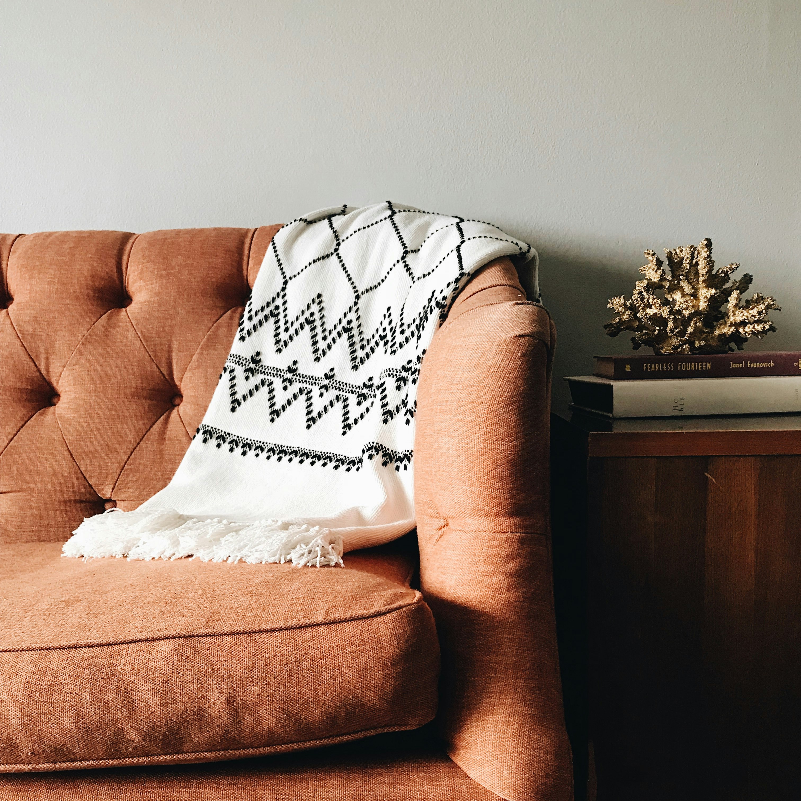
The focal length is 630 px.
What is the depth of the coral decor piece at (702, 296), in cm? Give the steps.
Edge pixels: (608, 307), (780, 307)
Actual span ≈ 26.9 cm
Span in pixels = 780 - 608 = 172 px
Depth = focal length × actual span / span in pixels = 630 × 26.9 / 172 = 98.5 cm
